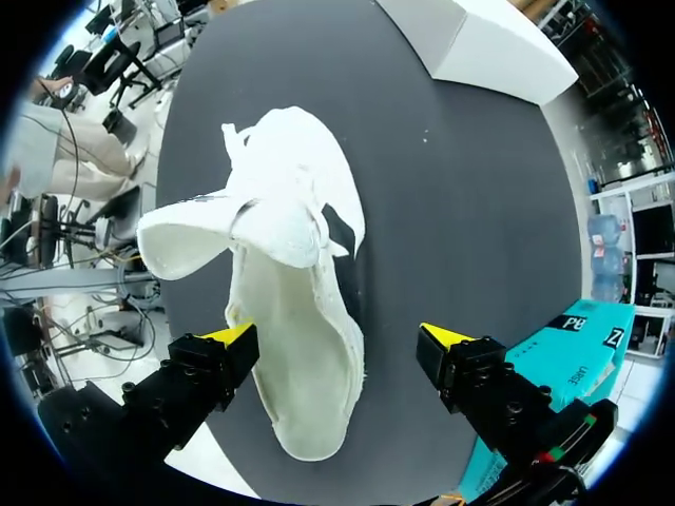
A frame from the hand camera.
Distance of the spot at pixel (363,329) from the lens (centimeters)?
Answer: 21.7
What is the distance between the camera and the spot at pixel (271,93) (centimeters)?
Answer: 22.9
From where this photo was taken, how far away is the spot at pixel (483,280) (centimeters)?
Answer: 22.6
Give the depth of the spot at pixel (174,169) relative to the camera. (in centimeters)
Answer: 21.9
